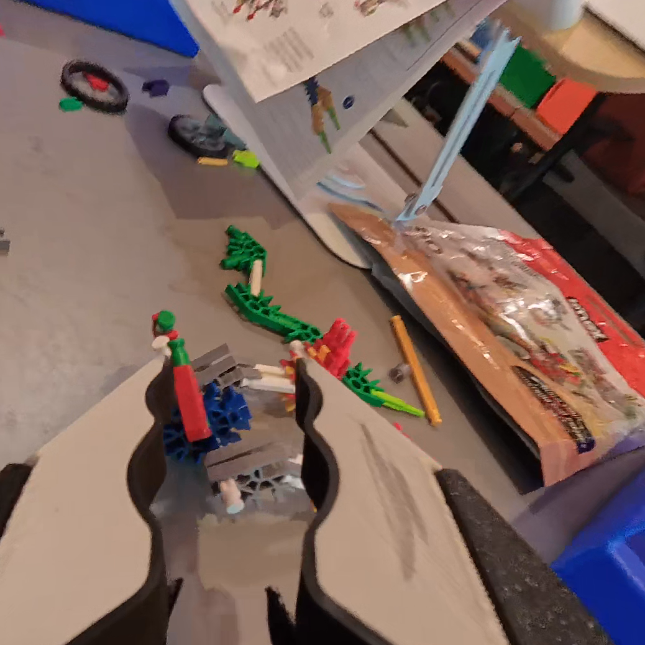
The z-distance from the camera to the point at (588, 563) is 218 millimeters.
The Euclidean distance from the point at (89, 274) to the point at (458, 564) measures 221 millimeters.
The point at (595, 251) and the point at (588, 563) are 1349 millimeters apart.
